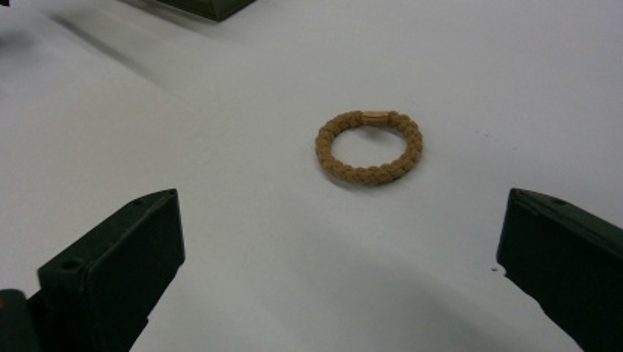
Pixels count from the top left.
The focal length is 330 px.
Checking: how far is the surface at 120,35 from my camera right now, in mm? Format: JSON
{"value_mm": 333}

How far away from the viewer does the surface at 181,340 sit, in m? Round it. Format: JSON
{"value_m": 0.13}

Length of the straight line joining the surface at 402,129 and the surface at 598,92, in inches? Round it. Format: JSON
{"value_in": 4}

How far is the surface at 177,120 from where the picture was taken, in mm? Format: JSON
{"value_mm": 227}

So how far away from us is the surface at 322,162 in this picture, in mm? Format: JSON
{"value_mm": 175}

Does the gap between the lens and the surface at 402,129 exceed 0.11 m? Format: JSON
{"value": true}

